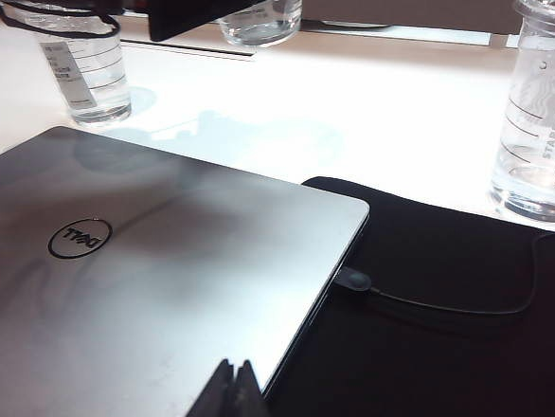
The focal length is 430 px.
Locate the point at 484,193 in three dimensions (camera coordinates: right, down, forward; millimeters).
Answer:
(163, -12, 341)

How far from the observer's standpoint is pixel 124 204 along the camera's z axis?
31.2 centimetres

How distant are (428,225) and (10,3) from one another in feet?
1.00

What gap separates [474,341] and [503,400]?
0.106 feet

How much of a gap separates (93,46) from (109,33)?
2.0 cm

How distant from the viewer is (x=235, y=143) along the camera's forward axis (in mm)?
423

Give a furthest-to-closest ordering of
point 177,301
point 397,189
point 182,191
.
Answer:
point 397,189
point 182,191
point 177,301

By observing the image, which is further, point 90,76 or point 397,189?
point 90,76

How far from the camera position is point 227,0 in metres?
0.27

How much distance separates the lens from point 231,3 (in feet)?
0.90

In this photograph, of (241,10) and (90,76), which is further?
(90,76)

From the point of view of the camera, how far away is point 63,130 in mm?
415

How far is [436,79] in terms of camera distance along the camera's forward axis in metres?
0.53

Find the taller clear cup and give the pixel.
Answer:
(545, 109)

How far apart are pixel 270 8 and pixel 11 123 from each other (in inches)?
13.65

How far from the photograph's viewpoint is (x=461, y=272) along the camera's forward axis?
0.27 metres

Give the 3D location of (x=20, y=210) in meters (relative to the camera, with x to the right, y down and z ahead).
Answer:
(-0.185, 0.002, 0.312)

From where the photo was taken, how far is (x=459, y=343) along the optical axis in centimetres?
22.6
